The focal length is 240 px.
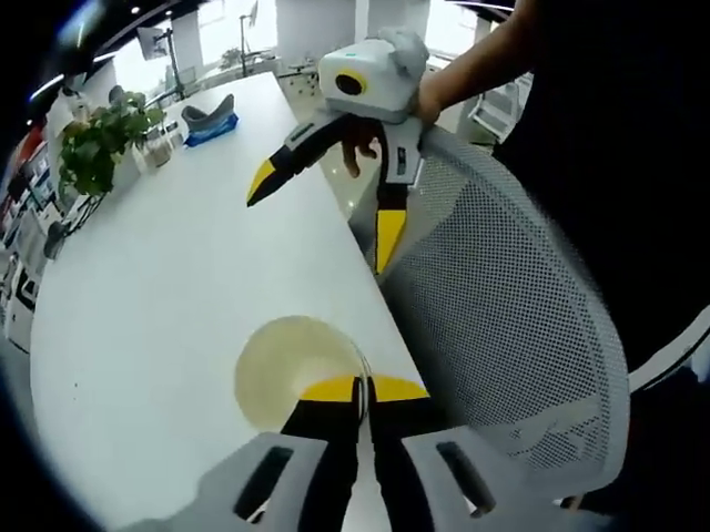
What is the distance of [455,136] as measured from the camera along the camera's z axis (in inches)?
8.06

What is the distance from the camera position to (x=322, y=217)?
0.344 meters

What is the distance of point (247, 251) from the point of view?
1.001ft

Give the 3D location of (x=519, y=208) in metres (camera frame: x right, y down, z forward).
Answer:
(0.145, -0.051, 0.173)

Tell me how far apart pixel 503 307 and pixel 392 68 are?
23.2 centimetres

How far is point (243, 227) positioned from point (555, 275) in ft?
1.302

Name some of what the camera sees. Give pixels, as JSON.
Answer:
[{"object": "potted plant", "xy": [94, 144]}]

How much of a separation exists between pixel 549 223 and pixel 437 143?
5.54 inches

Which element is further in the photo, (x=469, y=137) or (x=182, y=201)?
(x=469, y=137)

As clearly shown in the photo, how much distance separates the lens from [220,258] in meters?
0.296

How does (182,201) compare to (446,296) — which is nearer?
(446,296)

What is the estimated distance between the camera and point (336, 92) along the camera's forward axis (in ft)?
0.516

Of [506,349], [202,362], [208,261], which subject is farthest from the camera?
[208,261]

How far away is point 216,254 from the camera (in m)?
0.299

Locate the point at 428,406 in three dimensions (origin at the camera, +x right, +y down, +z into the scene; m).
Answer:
(0.026, 0.052, 0.073)

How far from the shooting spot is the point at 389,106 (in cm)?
15.6

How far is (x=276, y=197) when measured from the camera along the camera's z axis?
367 millimetres

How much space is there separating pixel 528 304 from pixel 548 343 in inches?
1.73
